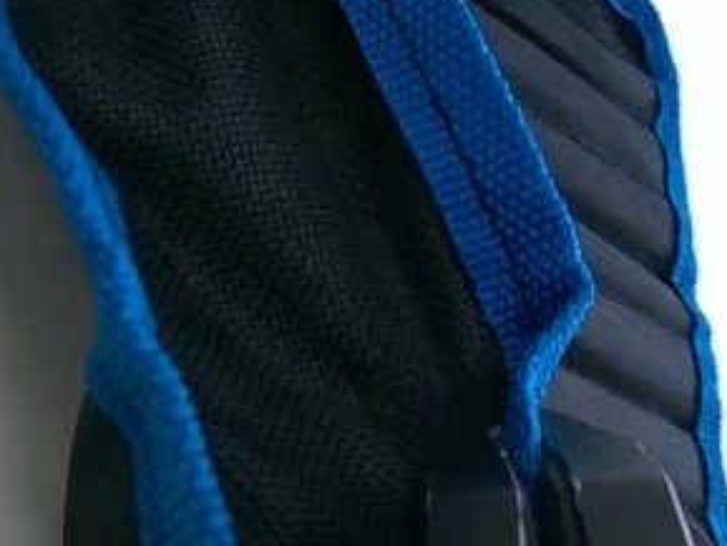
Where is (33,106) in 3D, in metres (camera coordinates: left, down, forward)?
(0.033, -0.016, 0.103)

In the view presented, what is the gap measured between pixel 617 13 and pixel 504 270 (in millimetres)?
127

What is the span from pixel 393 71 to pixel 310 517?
0.05m

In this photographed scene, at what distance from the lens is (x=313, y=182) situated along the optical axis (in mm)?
113

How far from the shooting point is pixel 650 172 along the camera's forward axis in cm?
20.4

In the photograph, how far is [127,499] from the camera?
0.08 metres

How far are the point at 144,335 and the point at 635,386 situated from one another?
0.336 feet

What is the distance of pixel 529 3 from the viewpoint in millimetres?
195

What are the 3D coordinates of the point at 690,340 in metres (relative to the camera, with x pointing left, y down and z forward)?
(-0.063, 0.013, 0.187)

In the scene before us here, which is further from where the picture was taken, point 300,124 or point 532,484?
point 300,124

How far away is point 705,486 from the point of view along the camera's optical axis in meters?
0.17

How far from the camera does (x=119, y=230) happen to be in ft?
0.33

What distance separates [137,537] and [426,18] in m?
0.07

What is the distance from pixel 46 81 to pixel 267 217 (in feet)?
0.09

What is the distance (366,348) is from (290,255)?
0.041 feet

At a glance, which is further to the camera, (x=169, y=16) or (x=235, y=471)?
(x=169, y=16)

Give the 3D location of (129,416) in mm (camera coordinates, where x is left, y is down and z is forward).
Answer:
(20, 13, 87)

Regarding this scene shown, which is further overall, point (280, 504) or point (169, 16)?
point (169, 16)

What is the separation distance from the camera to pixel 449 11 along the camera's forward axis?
0.12 m

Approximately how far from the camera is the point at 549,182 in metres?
0.11

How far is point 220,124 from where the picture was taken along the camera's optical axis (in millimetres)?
109
